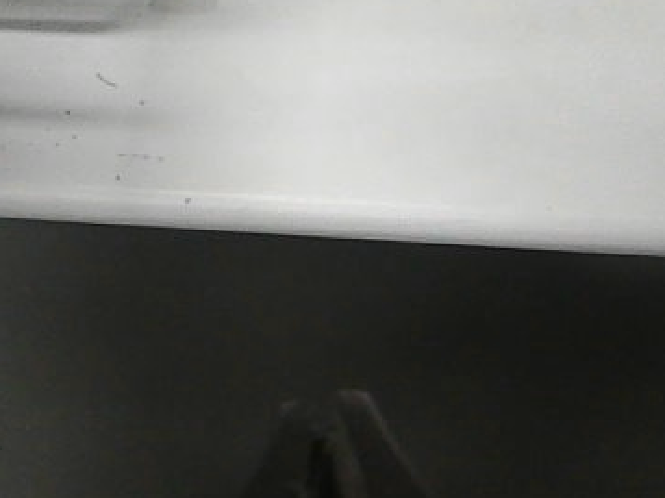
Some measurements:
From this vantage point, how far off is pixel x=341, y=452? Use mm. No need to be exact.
Maybe 96 mm.
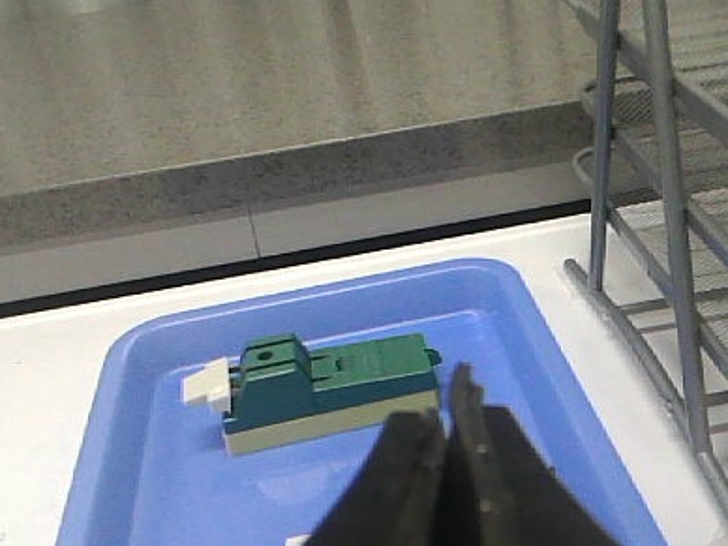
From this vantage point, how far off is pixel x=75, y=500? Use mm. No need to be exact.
Maybe 470 mm.
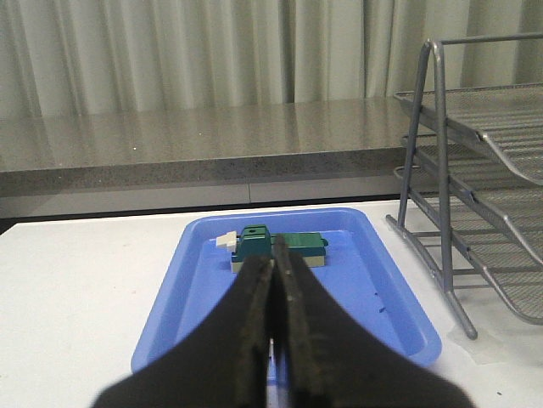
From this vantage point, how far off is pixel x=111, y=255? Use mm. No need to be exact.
Maybe 604 mm.
